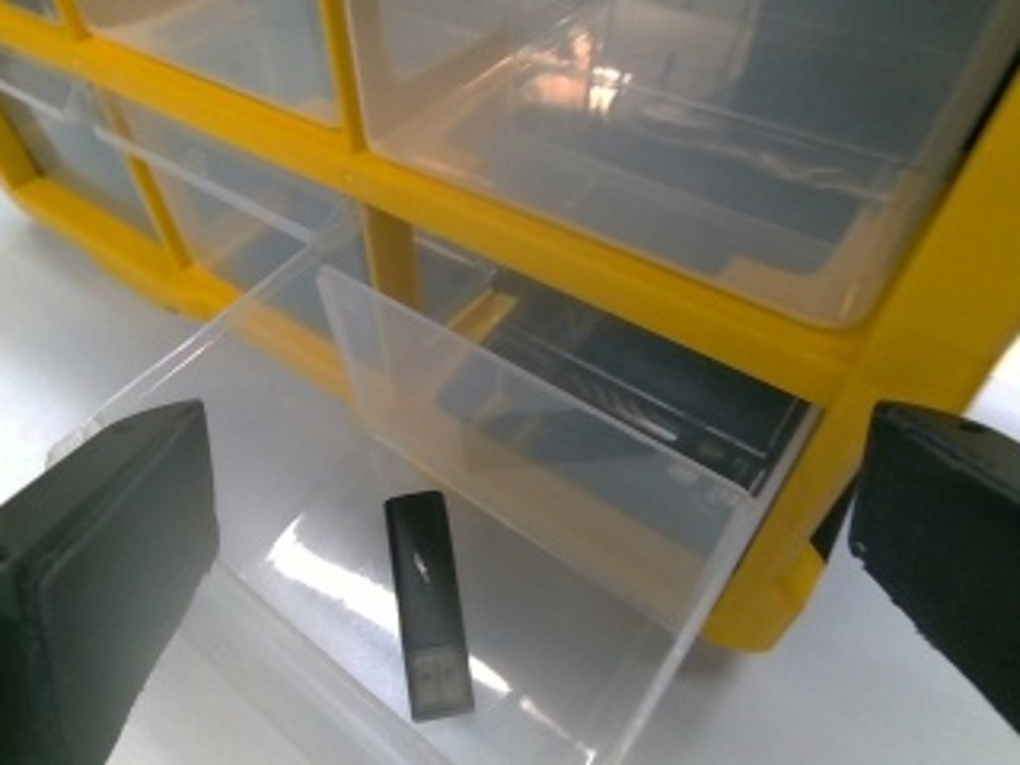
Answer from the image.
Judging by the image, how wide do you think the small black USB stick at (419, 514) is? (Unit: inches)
About 0.6 in
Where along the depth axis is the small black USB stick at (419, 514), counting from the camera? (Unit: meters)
About 0.200 m
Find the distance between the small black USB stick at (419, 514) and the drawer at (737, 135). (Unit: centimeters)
About 13.1 cm
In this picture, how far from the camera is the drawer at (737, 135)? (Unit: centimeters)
About 11.3 cm
